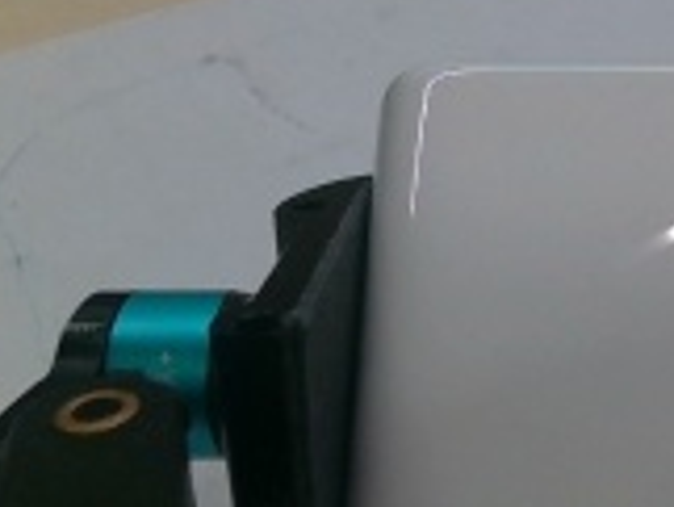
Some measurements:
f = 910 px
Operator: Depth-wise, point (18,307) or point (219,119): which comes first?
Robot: Point (18,307)
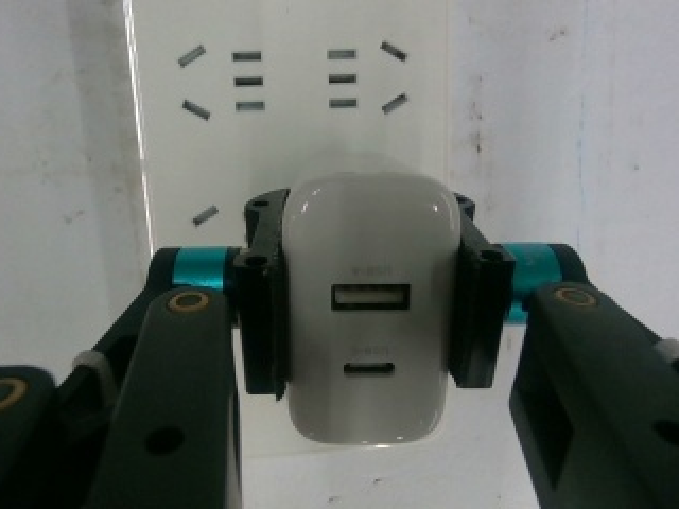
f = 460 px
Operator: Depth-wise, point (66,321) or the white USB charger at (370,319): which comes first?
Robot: The white USB charger at (370,319)
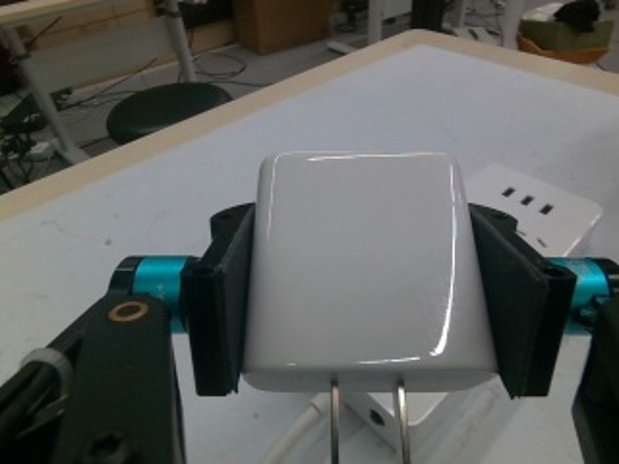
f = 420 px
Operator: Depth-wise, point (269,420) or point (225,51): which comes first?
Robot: Point (269,420)
